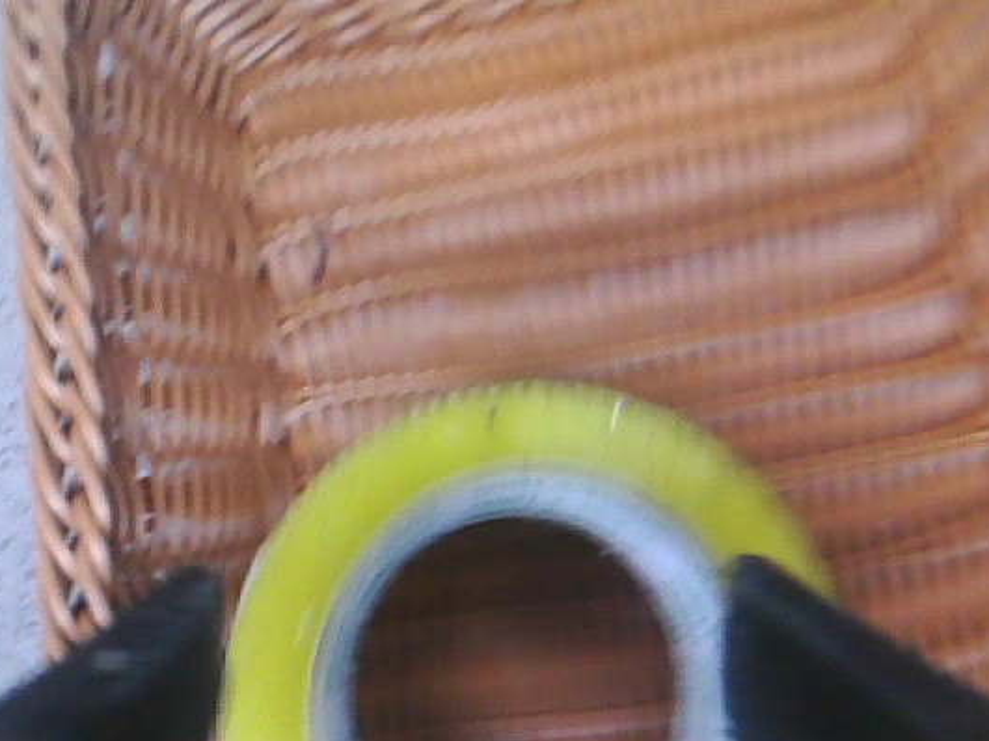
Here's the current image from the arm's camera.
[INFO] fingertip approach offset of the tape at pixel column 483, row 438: 7.0 cm
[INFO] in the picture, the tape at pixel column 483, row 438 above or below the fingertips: above
